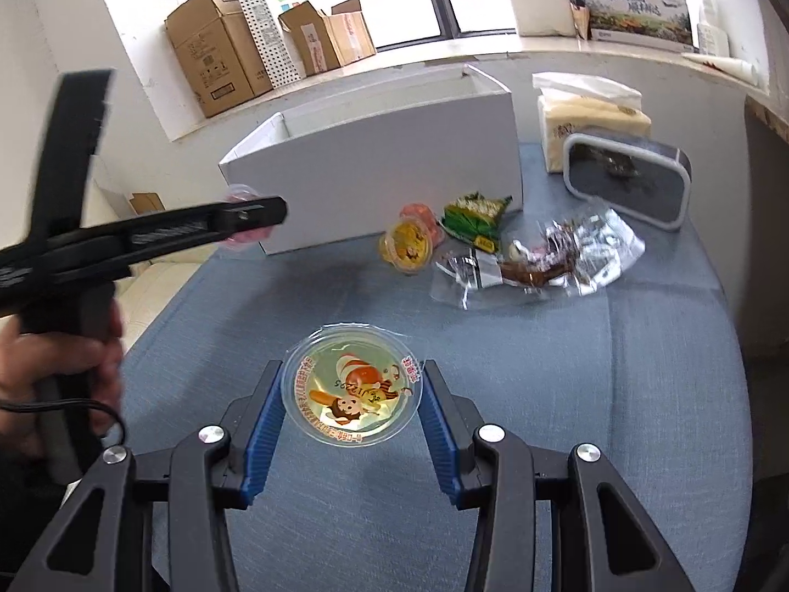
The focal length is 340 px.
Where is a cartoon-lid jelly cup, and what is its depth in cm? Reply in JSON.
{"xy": [353, 379], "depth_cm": 10.4}
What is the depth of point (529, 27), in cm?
56.3
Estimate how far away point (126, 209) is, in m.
1.21
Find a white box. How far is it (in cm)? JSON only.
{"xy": [429, 137], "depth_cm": 26.4}
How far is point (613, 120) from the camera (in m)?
0.24
